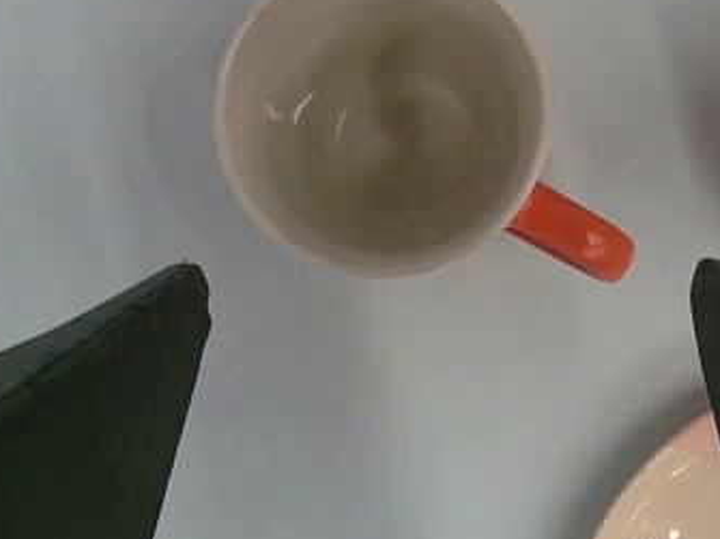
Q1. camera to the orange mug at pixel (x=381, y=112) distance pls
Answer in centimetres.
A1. 29.6

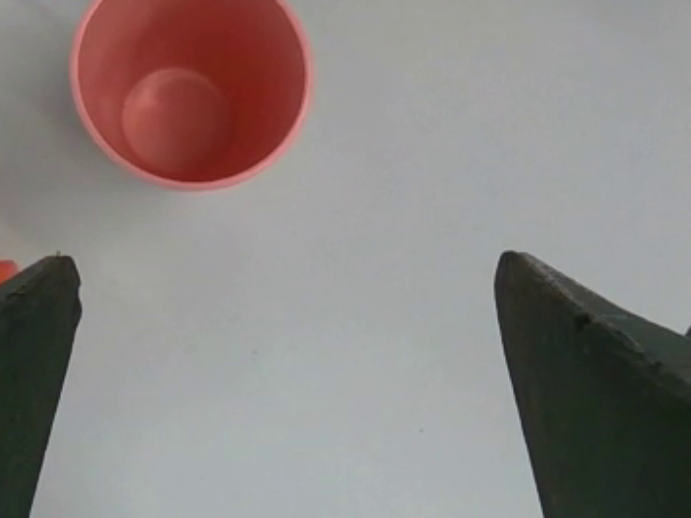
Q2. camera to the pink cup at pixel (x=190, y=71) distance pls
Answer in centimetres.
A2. 33.7

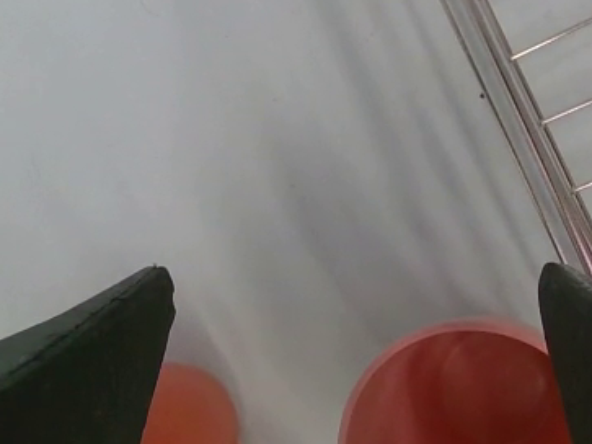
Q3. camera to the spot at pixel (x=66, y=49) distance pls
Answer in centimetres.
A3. 35.2

